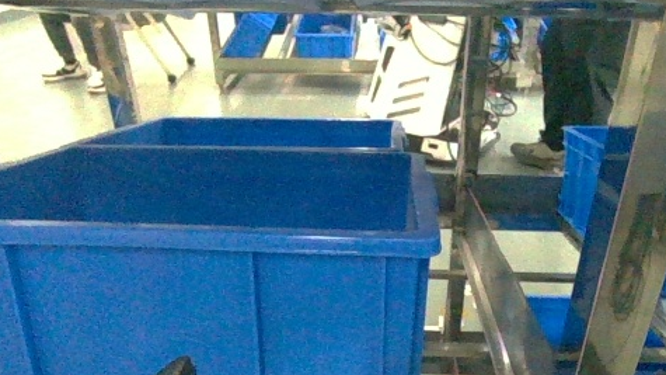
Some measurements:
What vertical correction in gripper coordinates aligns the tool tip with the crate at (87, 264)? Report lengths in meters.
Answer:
Down: 0.167 metres.
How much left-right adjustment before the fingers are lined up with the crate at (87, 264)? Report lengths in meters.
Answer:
Left: 0.234 metres.
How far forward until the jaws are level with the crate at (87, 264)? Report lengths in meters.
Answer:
0.285 metres.
